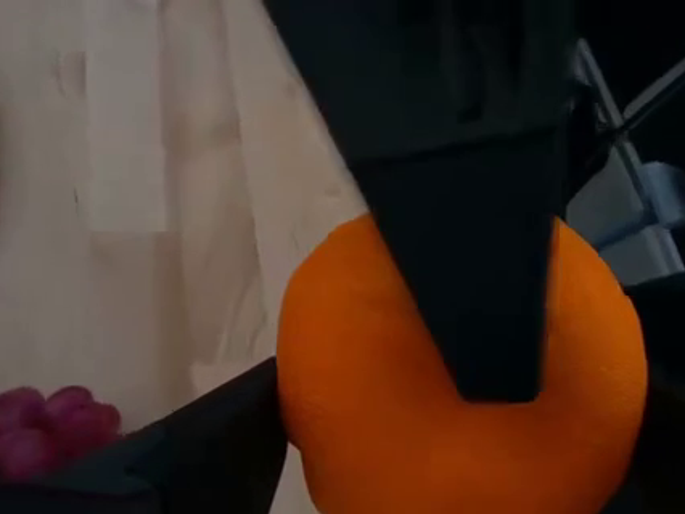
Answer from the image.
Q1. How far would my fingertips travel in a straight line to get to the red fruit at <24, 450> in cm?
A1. 18.2 cm

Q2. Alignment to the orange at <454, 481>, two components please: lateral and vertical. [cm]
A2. 0.3 cm to the left, 0.2 cm down

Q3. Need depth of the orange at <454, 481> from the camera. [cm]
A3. 8.4 cm

